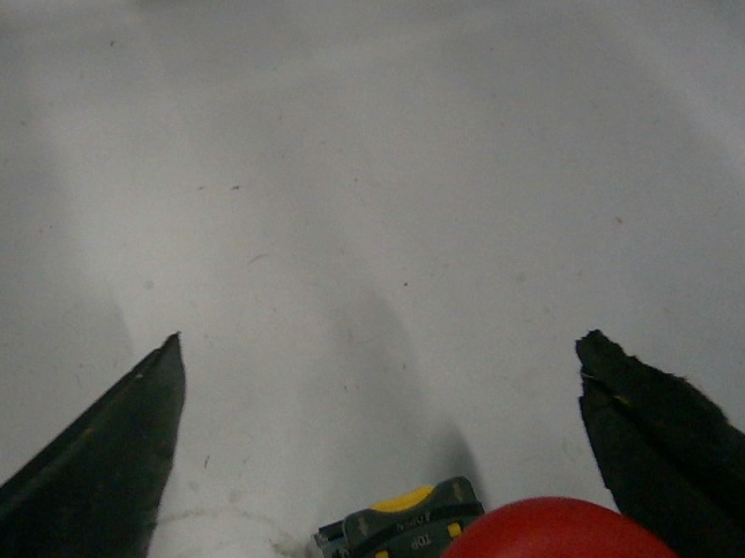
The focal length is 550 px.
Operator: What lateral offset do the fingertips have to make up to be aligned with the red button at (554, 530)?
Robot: 1.7 centimeters to the right.
